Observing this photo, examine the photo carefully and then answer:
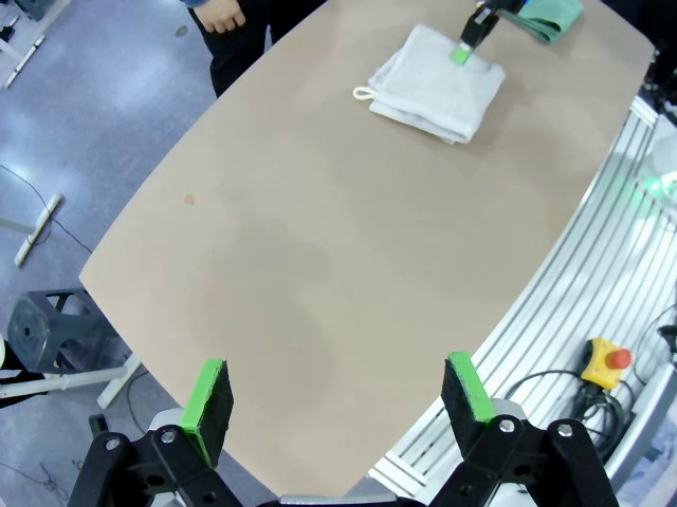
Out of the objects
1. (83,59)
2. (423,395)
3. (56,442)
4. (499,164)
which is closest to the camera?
(423,395)

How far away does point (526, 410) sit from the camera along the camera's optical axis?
2.027 feet

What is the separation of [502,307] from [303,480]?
39.6 cm

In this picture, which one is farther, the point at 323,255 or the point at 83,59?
the point at 83,59

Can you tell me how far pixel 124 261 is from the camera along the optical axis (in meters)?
0.601

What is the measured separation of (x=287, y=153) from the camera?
1.956ft

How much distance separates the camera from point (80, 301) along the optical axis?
5.014 ft

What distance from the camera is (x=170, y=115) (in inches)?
65.51

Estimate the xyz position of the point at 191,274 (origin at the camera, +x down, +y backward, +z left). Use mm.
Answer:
(22, -583, 233)

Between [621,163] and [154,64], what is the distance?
2.126m

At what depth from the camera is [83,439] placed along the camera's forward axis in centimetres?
147.1

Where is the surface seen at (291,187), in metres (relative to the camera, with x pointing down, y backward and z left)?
(-0.113, -0.587, 0.072)

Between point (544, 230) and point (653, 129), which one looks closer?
point (544, 230)

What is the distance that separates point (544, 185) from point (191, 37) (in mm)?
1971

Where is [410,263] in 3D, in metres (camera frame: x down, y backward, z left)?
(0.005, -0.550, -0.106)

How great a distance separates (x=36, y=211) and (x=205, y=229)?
188.9 centimetres

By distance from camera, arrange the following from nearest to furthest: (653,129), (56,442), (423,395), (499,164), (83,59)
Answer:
(423,395) → (499,164) → (653,129) → (56,442) → (83,59)

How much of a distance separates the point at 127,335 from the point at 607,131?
0.922 meters

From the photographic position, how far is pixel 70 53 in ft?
6.191

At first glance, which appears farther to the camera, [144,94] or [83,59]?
[83,59]

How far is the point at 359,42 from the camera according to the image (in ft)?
2.025

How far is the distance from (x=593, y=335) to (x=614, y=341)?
0.056 m

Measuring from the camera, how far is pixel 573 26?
58.3 cm
